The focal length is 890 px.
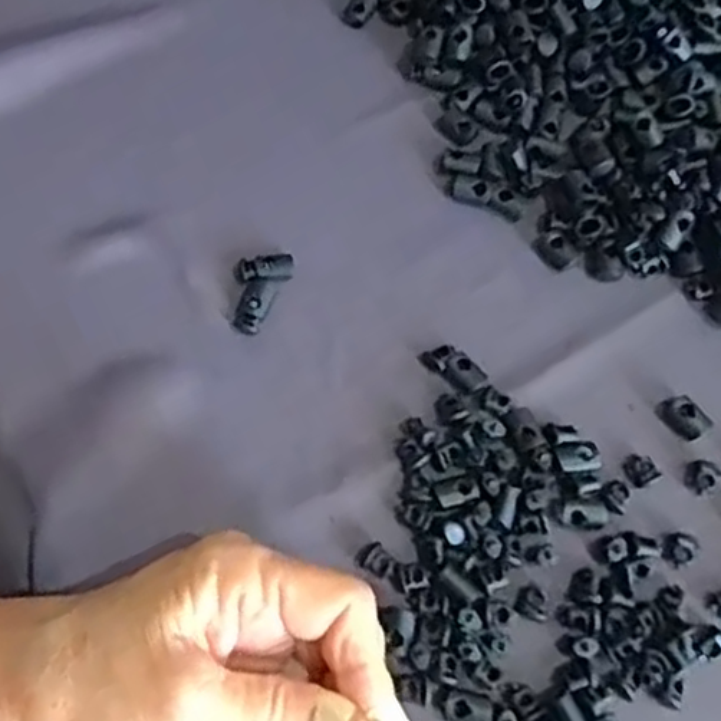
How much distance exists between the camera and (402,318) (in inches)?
13.34

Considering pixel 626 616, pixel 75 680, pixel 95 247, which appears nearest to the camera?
pixel 75 680

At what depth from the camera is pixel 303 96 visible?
0.37m

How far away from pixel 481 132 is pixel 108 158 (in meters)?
0.15

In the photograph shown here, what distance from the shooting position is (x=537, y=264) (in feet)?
1.15

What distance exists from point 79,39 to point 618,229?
0.768 feet

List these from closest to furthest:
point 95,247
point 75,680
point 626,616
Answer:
point 75,680
point 626,616
point 95,247

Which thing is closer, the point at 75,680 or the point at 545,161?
the point at 75,680

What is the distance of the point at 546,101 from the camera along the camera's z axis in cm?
36.5

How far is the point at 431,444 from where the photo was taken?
0.32 m

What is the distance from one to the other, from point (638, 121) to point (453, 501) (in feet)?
0.54

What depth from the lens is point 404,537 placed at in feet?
1.03

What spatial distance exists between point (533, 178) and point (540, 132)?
2.1 cm

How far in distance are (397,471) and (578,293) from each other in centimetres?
9.8

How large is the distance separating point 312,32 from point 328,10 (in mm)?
13

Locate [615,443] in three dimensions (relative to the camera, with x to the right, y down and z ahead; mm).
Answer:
(88, 28, 327)

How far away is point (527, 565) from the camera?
314mm

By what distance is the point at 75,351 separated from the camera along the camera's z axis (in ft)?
1.06

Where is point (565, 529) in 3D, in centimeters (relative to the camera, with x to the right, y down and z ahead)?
(6.8, 5.6, 31.6)

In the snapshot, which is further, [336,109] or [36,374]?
[336,109]

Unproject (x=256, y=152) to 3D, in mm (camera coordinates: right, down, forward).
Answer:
(-43, -86, 361)

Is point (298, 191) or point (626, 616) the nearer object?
point (626, 616)

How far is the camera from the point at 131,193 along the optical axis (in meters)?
0.35
